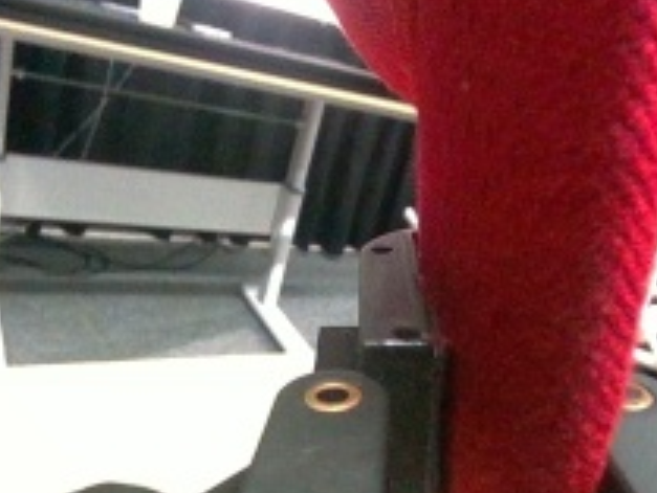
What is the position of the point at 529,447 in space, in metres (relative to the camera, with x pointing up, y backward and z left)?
(-0.020, -0.066, -0.020)

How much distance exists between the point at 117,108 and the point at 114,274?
46.1cm

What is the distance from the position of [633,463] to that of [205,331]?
5.739 feet

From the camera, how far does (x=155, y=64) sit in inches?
45.02

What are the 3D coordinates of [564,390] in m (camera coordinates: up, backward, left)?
(-0.014, -0.063, -0.022)

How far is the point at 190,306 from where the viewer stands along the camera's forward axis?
6.136 feet

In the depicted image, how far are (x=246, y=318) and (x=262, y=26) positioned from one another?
760mm

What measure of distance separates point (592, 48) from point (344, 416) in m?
0.042

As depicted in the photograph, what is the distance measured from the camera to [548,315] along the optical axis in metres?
0.062

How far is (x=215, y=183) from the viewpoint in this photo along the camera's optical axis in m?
1.738

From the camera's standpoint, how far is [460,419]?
0.075 m

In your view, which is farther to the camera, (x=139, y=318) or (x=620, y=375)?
(x=139, y=318)

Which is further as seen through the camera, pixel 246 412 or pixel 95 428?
pixel 246 412

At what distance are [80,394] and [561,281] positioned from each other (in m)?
0.462

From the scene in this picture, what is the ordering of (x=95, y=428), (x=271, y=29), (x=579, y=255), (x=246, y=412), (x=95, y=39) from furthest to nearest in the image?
(x=271, y=29), (x=95, y=39), (x=246, y=412), (x=95, y=428), (x=579, y=255)

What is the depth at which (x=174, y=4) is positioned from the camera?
4.040ft

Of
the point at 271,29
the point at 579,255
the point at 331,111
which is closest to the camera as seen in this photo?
the point at 579,255

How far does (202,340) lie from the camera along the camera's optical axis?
1.721m

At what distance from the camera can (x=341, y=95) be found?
4.081ft

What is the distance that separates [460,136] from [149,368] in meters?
0.490

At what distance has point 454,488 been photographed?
0.078 metres

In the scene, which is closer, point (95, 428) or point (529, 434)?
point (529, 434)

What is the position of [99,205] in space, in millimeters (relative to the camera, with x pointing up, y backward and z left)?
(95, -1645, 535)
